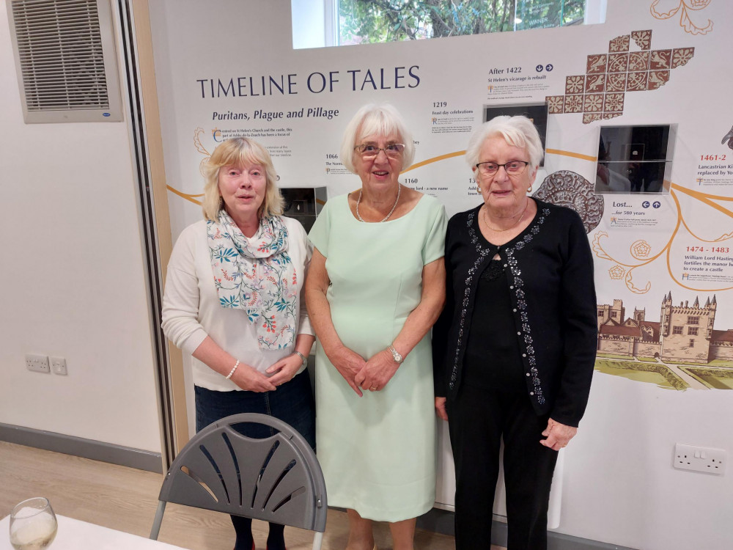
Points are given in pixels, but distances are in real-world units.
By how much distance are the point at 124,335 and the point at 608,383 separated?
2.29 m

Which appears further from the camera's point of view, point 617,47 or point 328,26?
point 328,26

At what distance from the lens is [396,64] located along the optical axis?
75.5 inches

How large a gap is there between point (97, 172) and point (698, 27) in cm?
253

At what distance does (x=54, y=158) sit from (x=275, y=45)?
4.29 ft

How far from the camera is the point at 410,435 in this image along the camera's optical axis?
1797 millimetres

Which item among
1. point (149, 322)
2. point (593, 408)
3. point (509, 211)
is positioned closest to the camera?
point (509, 211)

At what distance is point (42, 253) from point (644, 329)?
2867 millimetres

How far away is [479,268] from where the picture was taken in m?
1.57

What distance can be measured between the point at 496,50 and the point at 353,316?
1.09 meters

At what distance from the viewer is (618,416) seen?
1.92m

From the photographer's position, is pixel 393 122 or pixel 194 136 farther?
pixel 194 136

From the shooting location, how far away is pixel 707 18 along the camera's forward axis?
1.59 meters

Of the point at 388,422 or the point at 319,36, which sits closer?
the point at 388,422

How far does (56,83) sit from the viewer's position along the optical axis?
2367 millimetres

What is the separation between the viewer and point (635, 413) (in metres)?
1.90

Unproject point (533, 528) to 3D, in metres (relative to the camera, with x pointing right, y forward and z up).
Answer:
(0.57, 1.70, -0.86)

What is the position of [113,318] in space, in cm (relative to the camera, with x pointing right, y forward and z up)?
(-132, 260, -23)

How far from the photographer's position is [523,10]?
6.32 ft

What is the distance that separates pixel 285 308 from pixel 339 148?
73cm

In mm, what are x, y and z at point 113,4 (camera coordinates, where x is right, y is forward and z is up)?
(-1099, 2164, 1172)

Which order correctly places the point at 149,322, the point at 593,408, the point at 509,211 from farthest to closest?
the point at 149,322
the point at 593,408
the point at 509,211

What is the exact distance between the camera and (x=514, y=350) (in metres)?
1.56
